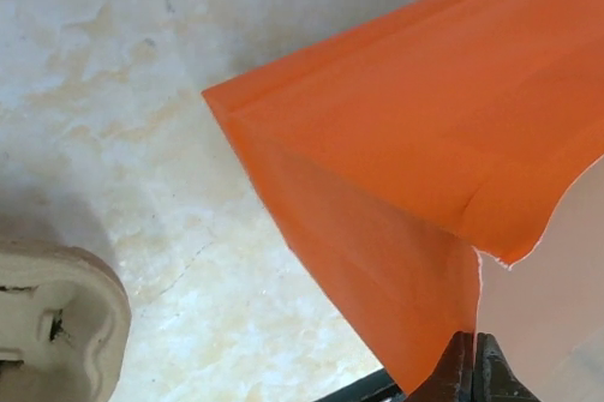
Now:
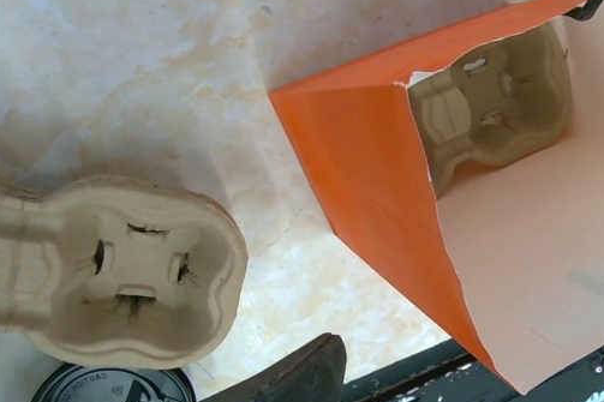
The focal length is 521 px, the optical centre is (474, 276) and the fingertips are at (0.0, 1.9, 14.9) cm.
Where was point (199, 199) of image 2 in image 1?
[70, 256]
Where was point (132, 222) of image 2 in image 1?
out of view
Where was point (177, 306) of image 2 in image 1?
[50, 368]
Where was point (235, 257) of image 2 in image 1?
[116, 316]
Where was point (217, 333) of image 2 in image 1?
[98, 397]
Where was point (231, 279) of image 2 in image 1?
[111, 339]
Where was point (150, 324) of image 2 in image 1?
[14, 393]
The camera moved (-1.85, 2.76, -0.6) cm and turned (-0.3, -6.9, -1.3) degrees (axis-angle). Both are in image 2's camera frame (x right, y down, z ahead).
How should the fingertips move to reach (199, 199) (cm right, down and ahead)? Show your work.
Same point in image 1: (70, 256)
Lens distortion: small
Corrected for the turn = (70, 256) rotated by (0.3, 6.9, 1.3) degrees = (163, 247)
Disparity in y = 247 - 199 = 48 px
Pixels from centre = 247 - 276 = -29 px
Depth = (focal length * move down - pixels from centre * move ahead) / disparity = (521 * 2.76 - (-29) * (-0.6)) / 48 = (1437.96 - 17.4) / 48 = 1420.56 / 48 = 29.6 cm
Right of the camera: about -15.8 cm
Down from the camera: about -4.4 cm
From the fingertips = (right, down, depth) - fingertips = (-15.8, -4.4, 29.6) - (0.0, 1.9, 14.9) = (-15.8, -6.3, 14.7) cm
Between the fingers? no
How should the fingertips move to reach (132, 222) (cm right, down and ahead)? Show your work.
Same point in image 1: out of view, so can't triangulate
Depth by eye: about 30.5 cm
Right of the camera: about -20.3 cm
Down from the camera: about -3.2 cm
From the fingertips = (right, down, depth) - fingertips = (-20.3, -3.2, 30.5) - (0.0, 1.9, 14.9) = (-20.3, -5.1, 15.6) cm
Between the fingers? no
